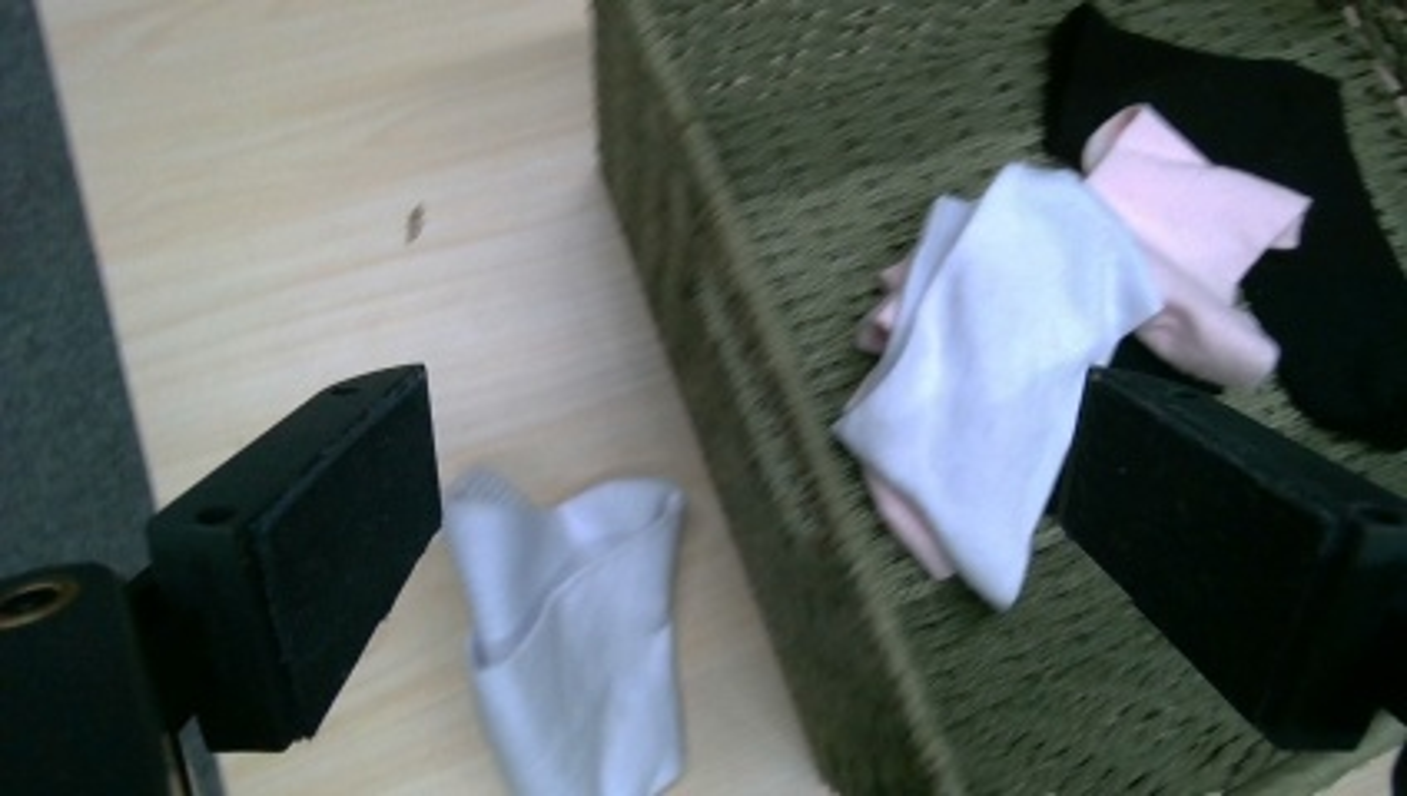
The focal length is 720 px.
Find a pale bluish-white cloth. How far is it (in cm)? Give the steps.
Pixel: (572, 635)
Opposite edges: (476, 633), (671, 633)
Size in the image = 671 - 476 = 195 px
Actual size: about 6.8 cm
Depth = focal length * actual size / size in the image = 720 * 6.8 / 195 = 25.1 cm
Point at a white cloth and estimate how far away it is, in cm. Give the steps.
Pixel: (1010, 353)
Opposite edges: (920, 512), (1082, 185)
Size in the image = sqrt((1082 - 920)^2 + (512 - 185)^2) = 365 px
Actual size: about 13.6 cm
Depth = focal length * actual size / size in the image = 720 * 13.6 / 365 = 26.8 cm
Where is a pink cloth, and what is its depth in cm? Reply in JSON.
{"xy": [1206, 223], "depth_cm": 29.8}
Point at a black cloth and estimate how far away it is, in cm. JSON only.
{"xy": [1329, 300], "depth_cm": 31.4}
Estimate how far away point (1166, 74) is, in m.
0.324
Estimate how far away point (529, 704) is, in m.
0.248
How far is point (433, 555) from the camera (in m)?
0.256
